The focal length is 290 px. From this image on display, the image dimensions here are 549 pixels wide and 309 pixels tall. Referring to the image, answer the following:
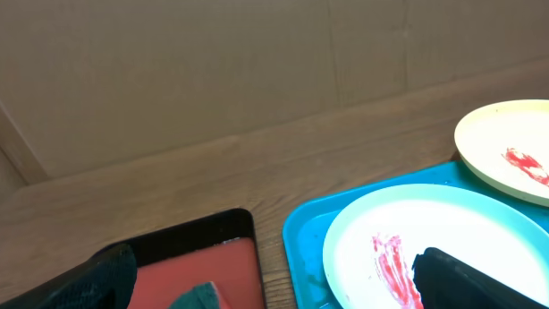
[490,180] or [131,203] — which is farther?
[131,203]

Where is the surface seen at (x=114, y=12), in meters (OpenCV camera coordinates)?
(-0.281, -0.249, 0.512)

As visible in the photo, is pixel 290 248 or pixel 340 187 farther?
pixel 340 187

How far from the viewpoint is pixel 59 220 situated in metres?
0.482

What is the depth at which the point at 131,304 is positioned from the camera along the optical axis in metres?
0.293

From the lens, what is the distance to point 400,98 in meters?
0.592

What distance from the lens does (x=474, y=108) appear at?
0.491 m

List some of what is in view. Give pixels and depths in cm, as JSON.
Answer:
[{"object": "tray", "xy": [303, 242], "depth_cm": 31.6}, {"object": "light-blue plate", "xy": [437, 237], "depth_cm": 28.0}, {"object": "yellow-green plate", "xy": [518, 148], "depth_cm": 34.8}]

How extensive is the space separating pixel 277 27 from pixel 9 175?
63.9 centimetres

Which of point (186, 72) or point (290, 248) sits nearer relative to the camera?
point (290, 248)

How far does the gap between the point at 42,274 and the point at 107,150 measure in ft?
1.000

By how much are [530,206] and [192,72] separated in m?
0.545

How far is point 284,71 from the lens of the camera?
57.9cm

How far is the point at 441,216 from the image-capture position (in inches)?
11.78

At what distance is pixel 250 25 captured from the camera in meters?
0.538

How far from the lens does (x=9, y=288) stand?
0.364m

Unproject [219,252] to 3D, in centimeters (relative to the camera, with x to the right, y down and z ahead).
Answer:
(-6.2, 11.1, 32.8)

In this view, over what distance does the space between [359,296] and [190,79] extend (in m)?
0.485
